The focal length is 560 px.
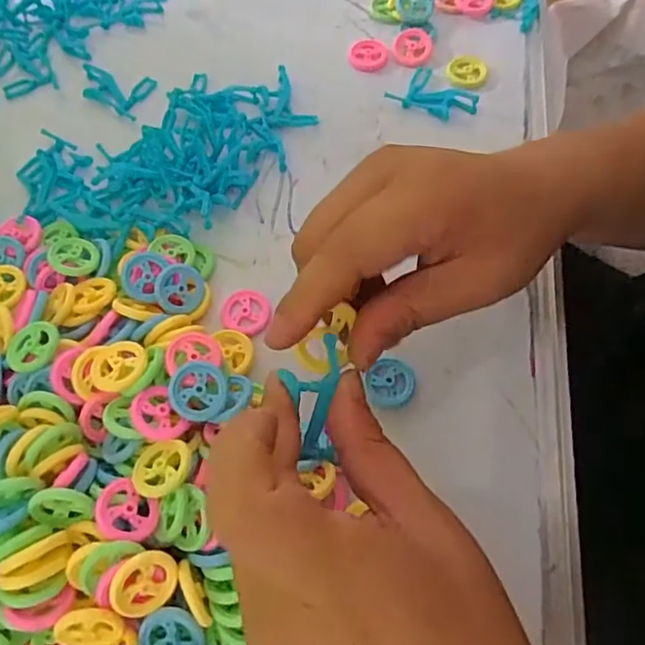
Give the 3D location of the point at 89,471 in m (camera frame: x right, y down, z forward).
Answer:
(-0.117, 0.074, 0.280)

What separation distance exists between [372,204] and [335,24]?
1.039 feet

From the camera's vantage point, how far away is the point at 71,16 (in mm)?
445

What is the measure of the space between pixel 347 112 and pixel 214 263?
155 mm

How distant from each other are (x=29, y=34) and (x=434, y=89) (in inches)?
13.13

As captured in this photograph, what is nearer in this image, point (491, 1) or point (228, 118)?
point (228, 118)

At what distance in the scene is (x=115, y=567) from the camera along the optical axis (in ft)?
0.829

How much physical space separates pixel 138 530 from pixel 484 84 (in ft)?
1.228

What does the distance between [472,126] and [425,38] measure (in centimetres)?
8.5

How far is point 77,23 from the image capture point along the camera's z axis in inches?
17.56

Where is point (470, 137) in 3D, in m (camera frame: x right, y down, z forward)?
(0.106, -0.133, 0.403)

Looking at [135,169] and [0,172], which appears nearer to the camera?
[135,169]

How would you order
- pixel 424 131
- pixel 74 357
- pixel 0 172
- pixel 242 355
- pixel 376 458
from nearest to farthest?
1. pixel 376 458
2. pixel 74 357
3. pixel 242 355
4. pixel 424 131
5. pixel 0 172

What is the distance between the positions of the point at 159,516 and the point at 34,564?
5.6cm

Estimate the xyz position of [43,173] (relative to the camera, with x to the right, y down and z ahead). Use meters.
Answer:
(-0.197, -0.105, 0.379)

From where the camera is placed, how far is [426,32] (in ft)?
1.405

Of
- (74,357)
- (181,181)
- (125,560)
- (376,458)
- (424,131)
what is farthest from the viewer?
(424,131)

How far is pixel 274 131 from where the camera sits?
1.293 feet

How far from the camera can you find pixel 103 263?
1.118 ft

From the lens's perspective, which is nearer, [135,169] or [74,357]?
[74,357]

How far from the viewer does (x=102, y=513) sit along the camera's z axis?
0.858 feet

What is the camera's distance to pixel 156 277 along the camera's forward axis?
324mm

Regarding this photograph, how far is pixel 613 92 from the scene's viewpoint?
0.739 m
